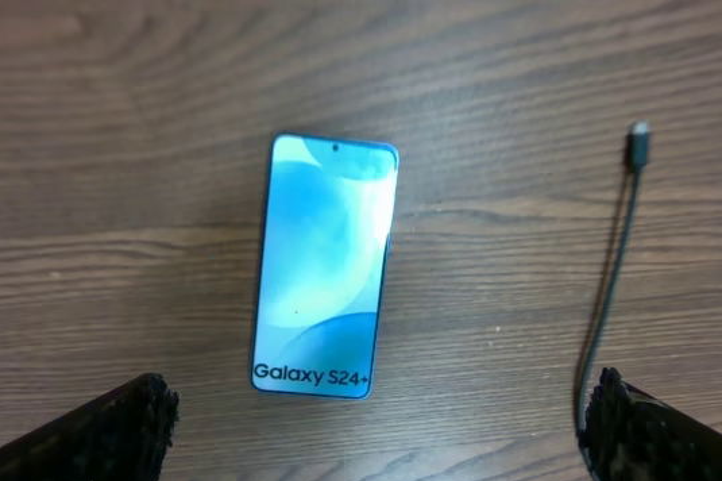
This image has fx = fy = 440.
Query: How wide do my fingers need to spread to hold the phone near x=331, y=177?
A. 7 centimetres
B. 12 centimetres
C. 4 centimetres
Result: A. 7 centimetres
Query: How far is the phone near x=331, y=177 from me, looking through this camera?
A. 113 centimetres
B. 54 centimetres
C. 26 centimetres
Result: C. 26 centimetres
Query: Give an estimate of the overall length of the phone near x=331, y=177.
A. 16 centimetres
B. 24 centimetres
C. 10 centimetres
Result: A. 16 centimetres
